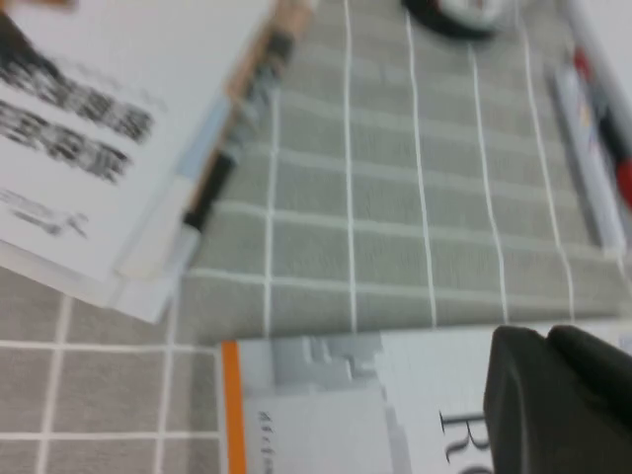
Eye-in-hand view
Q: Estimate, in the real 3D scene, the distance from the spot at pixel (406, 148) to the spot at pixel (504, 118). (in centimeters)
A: Roughly 8.5 centimeters.
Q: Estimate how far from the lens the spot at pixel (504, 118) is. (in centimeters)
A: It's 41.0 centimeters away.
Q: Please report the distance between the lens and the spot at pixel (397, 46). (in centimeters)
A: I'd say 40.4 centimeters.
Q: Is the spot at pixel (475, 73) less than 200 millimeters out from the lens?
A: no
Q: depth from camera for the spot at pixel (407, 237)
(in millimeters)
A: Maybe 349 millimeters.
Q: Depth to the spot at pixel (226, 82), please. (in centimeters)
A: Roughly 32.9 centimeters from the viewpoint.
